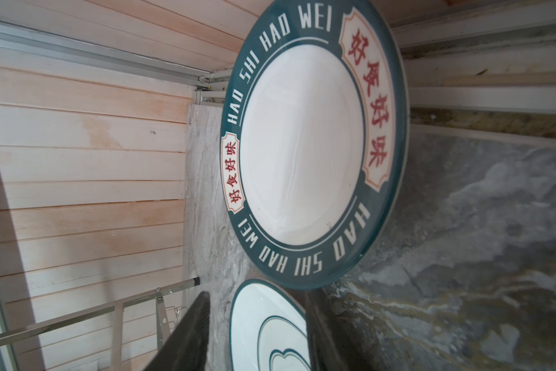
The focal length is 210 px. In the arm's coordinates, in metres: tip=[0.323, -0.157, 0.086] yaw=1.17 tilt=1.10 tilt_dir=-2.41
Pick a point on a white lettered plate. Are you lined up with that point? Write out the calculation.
White lettered plate: at (303, 145)
Going straight down, the gripper lands at: (332, 272)
Offset right in the picture ≈ -0.042 m
Offset up in the picture ≈ 0.071 m
Picture right, in the arm's axes = (cos(yaw), sin(yaw)) = (cos(1.17), sin(1.17)) = (0.390, 0.921)
Picture up, in the arm's axes = (-sin(yaw), cos(yaw)) = (-0.921, 0.390)
Move = offset right × picture right + offset up × picture up = -0.042 × (0.390, 0.921) + 0.071 × (-0.921, 0.390) = (-0.082, -0.011) m
Target = tip + move = (0.323, -0.157) + (-0.082, -0.011) = (0.241, -0.168) m
Distance to move = √((-0.082)² + (-0.011)²) = 0.083 m
Lined up (within 0.02 m)? 0.083 ≥ 0.02, so no
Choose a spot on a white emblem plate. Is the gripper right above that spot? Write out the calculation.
White emblem plate: at (264, 330)
Going straight down, the gripper lands at: (332, 272)
Offset right in the picture ≈ -0.093 m
Offset up in the picture ≈ -0.100 m
Picture right, in the arm's axes = (cos(yaw), sin(yaw)) = (cos(1.17), sin(1.17)) = (0.390, 0.921)
Picture up, in the arm's axes = (-sin(yaw), cos(yaw)) = (-0.921, 0.390)
Move = offset right × picture right + offset up × picture up = -0.093 × (0.390, 0.921) + (-0.100) × (-0.921, 0.390) = (0.056, -0.125) m
Target = tip + move = (0.323, -0.157) + (0.056, -0.125) = (0.379, -0.282) m
Distance to move = √(0.056² + (-0.125)²) = 0.137 m
Lined up (within 0.02 m)? 0.137 ≥ 0.02, so no
